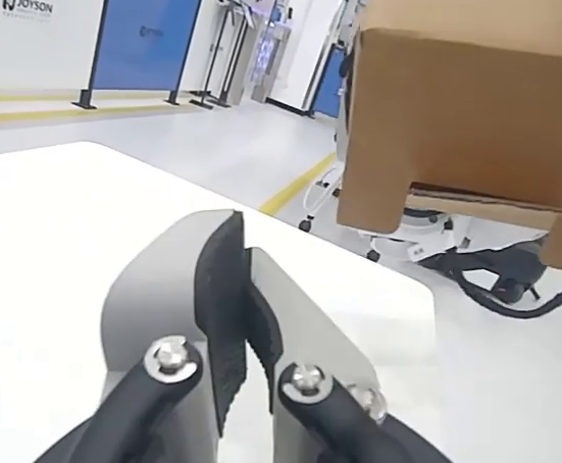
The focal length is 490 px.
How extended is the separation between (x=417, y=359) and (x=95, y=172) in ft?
1.605

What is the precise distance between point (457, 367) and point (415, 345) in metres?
1.634

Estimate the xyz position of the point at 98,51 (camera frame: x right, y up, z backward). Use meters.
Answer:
(-1.314, 1.306, -3.459)

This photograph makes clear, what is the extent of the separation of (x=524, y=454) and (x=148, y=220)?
1577mm

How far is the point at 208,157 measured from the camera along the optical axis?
11.657 feet

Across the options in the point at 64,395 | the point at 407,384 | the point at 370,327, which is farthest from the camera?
the point at 370,327

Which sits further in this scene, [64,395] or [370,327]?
[370,327]

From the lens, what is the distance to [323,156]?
4953 millimetres

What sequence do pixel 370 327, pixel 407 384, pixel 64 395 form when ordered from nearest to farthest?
1. pixel 64 395
2. pixel 407 384
3. pixel 370 327

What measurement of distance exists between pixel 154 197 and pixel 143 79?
12.695 feet

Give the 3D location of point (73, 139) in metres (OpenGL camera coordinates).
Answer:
(-1.240, 0.559, -2.858)

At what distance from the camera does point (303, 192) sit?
3.554 meters

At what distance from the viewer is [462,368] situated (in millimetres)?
2011

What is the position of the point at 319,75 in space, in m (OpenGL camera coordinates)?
(0.529, 2.130, -6.838)

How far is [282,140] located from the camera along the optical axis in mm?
5033

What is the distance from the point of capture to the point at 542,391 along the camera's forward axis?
6.706 ft

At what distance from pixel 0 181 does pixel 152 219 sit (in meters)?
0.184

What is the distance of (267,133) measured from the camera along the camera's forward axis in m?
5.183

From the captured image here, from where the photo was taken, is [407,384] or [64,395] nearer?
[64,395]

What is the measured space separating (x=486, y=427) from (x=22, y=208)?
5.511ft

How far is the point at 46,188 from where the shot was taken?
578 mm

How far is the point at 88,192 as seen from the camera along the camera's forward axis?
61.4cm
